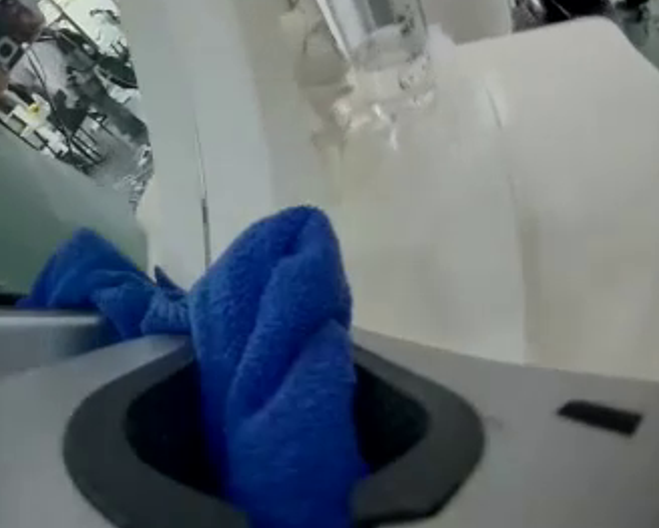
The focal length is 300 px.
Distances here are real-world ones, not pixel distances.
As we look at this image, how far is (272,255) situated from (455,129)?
0.24 meters

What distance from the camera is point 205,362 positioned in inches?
3.38

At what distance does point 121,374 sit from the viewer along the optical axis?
71 mm

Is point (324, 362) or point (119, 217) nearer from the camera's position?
point (324, 362)

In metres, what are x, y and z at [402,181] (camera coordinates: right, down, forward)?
(0.061, -0.064, 0.243)

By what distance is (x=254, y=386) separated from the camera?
8.3cm

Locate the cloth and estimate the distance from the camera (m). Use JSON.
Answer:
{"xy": [268, 336], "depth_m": 0.085}

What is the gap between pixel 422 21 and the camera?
178mm

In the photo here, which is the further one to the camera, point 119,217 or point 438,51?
point 119,217

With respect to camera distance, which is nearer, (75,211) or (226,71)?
(226,71)

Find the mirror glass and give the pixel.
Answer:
(7, 143)

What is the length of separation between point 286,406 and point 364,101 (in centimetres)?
24.9

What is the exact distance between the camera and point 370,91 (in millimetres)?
234

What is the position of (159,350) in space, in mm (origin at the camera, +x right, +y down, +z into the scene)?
(-50, 29, 86)

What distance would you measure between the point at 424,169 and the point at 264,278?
7.86 inches

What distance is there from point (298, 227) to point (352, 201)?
158mm

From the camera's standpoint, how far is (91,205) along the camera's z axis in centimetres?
36.4

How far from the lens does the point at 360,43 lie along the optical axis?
0.19 meters

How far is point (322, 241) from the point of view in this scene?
0.313 feet
